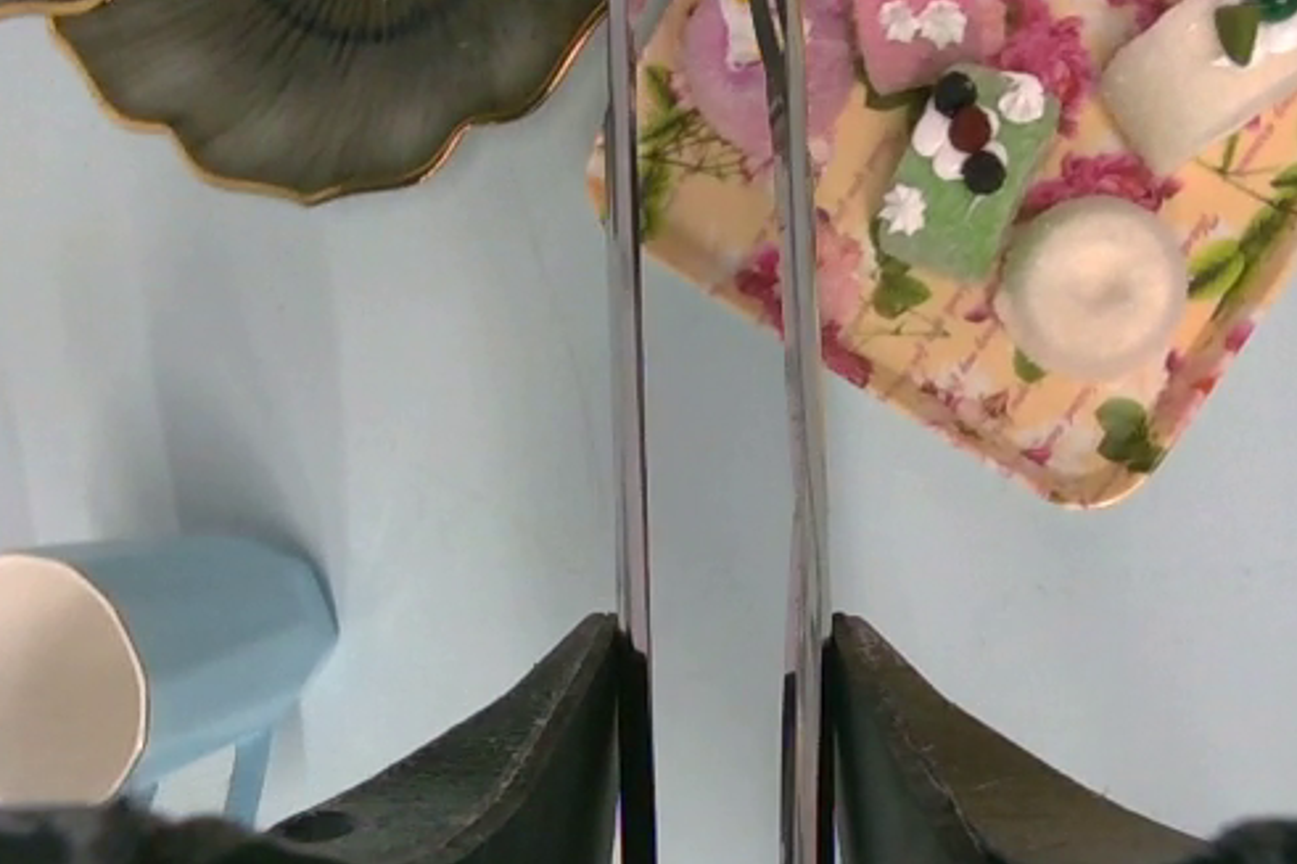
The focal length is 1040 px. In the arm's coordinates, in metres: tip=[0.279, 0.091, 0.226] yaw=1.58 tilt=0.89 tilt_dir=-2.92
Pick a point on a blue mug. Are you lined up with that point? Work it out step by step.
Blue mug: at (91, 667)
Spot straight below the gripper: (892, 553)
Gap right in the image ≈ -0.267 m
Gap up in the image ≈ -0.038 m
Image right, in the arm's axes = (cos(yaw), sin(yaw)) = (cos(1.58), sin(1.58)) = (-0.009, 1.000)
Image up, in the arm's axes = (-sin(yaw), cos(yaw)) = (-1.000, -0.009)
Move = gap right · image right + gap up · image up = -0.267 · (-0.009, 1.000) + (-0.038) · (-1.000, -0.009) = (0.040, -0.267) m
Target = tip + move = (0.279, 0.091) + (0.040, -0.267) = (0.319, -0.176) m
Length of the move = √(0.040² + (-0.267)²) = 0.270 m
Lined up (within 0.02 m)? 0.270 ≥ 0.02, so no
